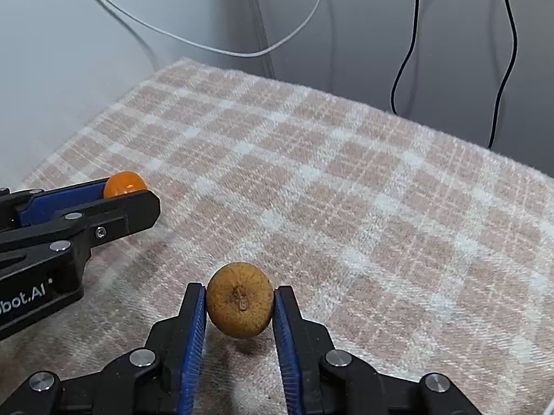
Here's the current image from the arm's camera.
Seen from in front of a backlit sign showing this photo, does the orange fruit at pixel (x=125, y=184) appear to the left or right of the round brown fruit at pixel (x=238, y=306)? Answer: left
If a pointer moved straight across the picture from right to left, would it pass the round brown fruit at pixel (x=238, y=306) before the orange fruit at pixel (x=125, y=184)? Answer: yes
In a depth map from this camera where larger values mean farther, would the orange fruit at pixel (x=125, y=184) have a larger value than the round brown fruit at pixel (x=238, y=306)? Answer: yes
